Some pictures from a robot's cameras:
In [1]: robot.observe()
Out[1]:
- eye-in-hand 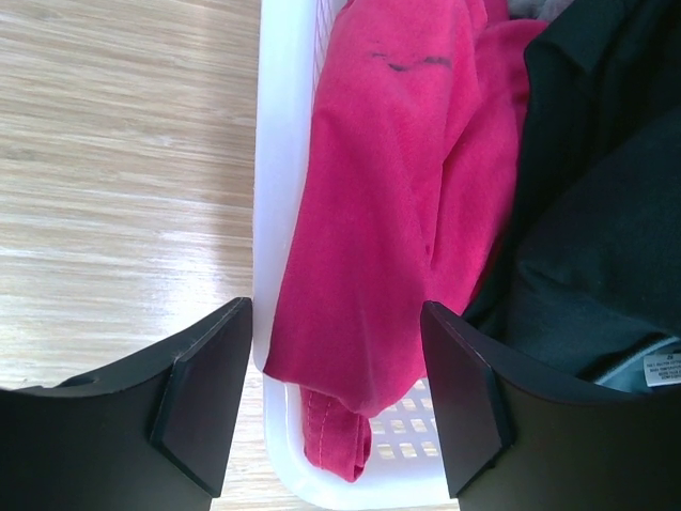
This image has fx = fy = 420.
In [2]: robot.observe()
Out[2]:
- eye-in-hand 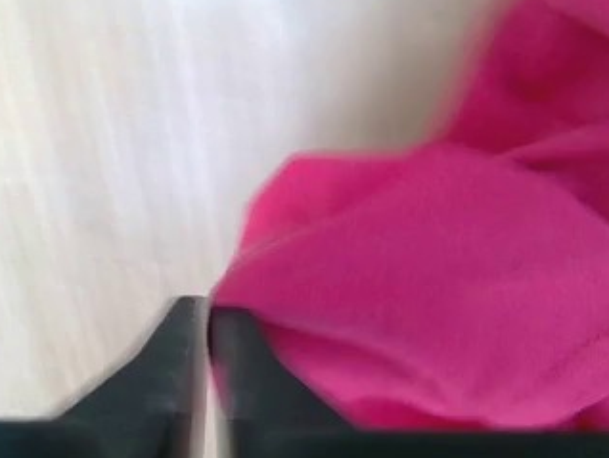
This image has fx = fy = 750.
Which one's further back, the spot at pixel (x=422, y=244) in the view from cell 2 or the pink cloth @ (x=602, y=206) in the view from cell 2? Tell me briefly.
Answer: Probably the pink cloth @ (x=602, y=206) in the view from cell 2.
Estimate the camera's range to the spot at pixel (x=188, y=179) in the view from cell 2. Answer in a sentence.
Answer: I'd say 10.6 in.
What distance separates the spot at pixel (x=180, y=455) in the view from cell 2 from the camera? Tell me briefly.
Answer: Maybe 2.8 in.
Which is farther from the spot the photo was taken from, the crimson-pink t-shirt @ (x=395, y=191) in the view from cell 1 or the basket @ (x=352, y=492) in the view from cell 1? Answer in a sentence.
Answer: My answer is the basket.
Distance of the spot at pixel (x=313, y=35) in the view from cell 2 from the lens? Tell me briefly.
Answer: 9.4 in or so.
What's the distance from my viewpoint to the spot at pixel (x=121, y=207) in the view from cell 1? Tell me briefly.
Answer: Roughly 8.8 in.
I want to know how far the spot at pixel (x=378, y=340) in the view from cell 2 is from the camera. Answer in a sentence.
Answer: It's roughly 6.1 in from the lens.
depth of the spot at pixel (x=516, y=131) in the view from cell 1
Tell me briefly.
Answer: Close to 6.9 in.
